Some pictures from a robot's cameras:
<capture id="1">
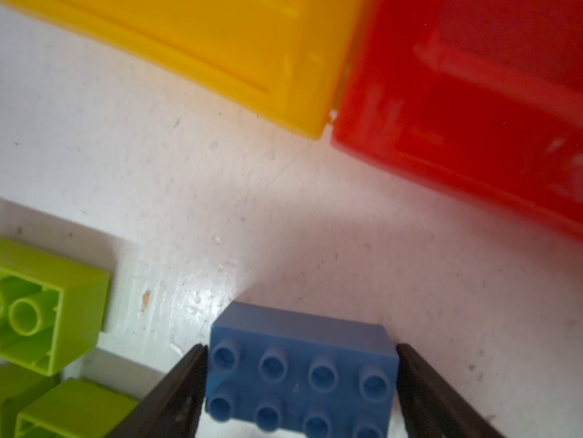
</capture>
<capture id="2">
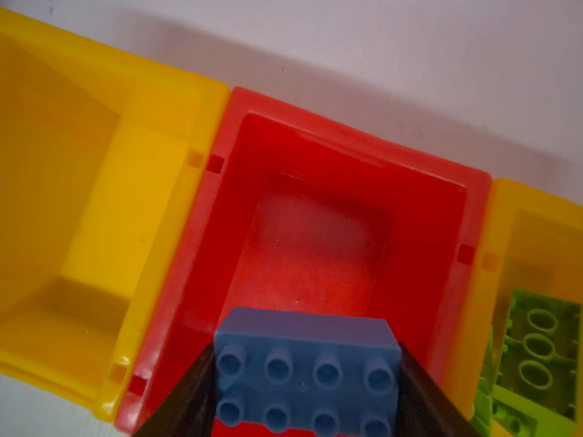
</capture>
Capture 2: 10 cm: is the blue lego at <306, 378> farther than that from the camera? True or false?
False

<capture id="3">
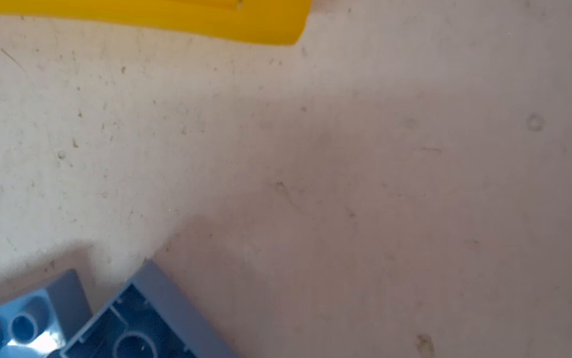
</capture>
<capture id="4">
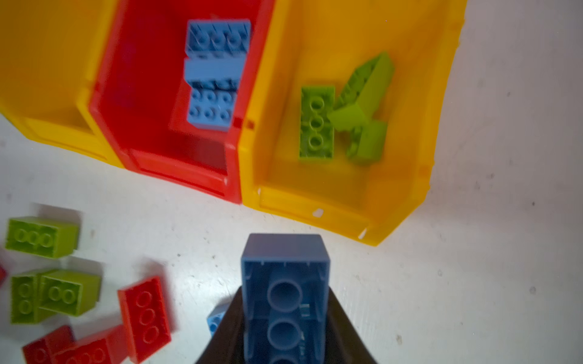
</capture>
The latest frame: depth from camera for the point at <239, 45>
19.6 cm

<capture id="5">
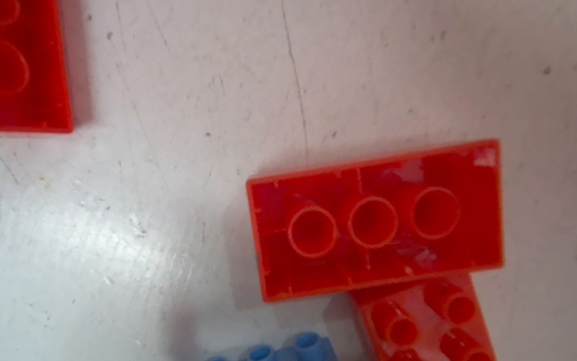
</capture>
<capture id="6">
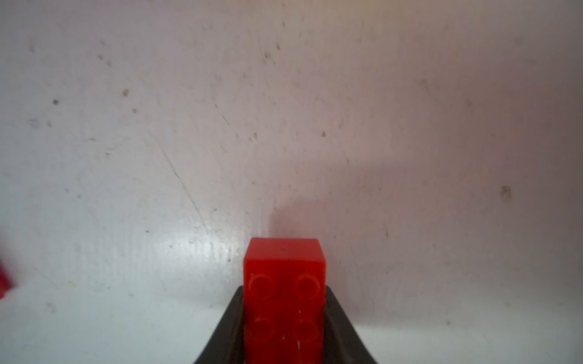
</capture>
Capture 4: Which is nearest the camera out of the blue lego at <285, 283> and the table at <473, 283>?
The blue lego

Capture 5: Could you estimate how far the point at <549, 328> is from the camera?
11.9 cm

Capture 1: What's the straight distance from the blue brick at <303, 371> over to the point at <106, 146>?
11.5 cm

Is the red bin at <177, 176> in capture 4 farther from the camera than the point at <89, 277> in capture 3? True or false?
True

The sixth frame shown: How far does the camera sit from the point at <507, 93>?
9.4 cm

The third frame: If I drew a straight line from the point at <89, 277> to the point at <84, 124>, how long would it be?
5.0 cm

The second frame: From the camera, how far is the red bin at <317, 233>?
17.7 cm

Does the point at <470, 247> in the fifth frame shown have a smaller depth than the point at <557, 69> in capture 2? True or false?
True

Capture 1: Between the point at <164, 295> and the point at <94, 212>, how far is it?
4.6 cm

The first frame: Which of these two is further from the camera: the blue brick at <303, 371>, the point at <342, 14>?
The blue brick at <303, 371>

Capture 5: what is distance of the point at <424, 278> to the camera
8.7 cm

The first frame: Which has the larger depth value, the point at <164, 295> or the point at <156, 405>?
The point at <164, 295>

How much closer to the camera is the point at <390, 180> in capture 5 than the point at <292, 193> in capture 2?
9.0 cm

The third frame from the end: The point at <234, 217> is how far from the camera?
21.7 cm

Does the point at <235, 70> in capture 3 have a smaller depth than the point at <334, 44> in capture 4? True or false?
True

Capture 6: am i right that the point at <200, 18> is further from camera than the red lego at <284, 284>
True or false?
True

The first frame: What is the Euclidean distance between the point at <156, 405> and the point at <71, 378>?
7.9 cm

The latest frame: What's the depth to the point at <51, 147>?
11.0 cm

